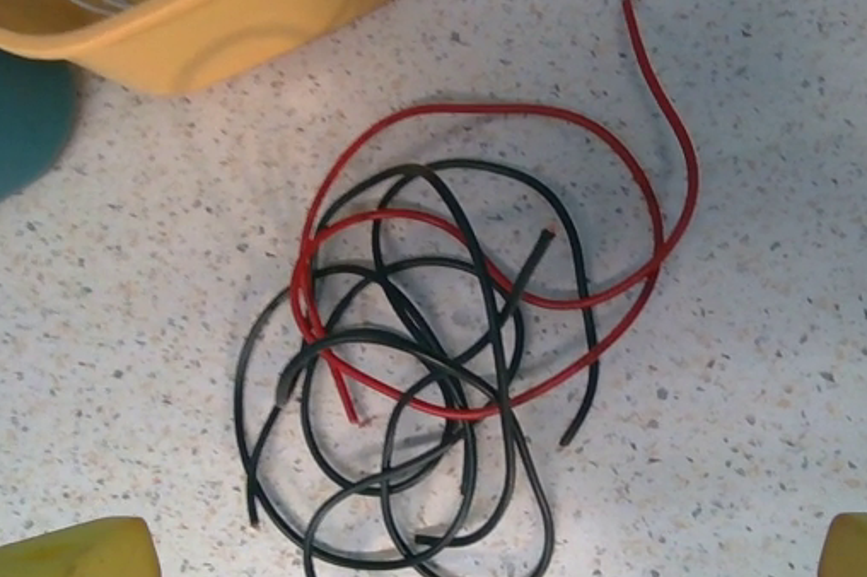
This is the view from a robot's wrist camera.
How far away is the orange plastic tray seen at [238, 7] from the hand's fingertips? about 7.1 inches
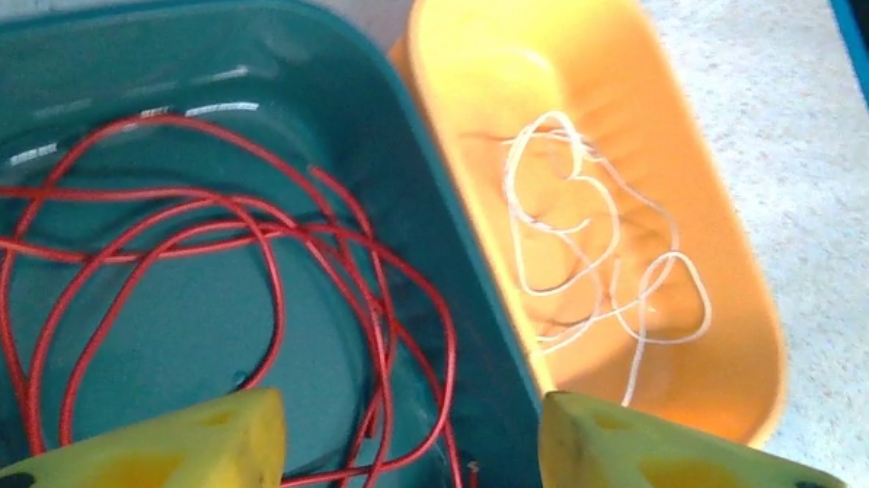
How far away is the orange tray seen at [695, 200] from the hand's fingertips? about 10.3 inches
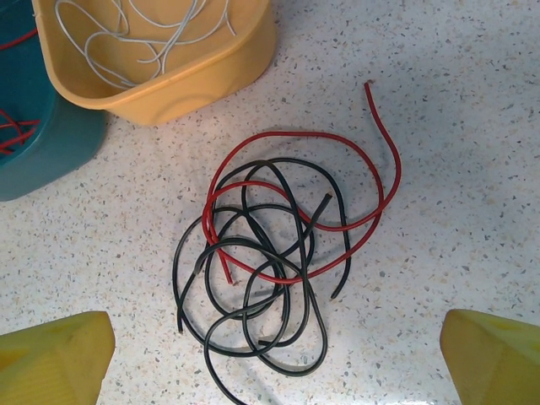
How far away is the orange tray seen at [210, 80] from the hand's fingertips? about 7.0 inches
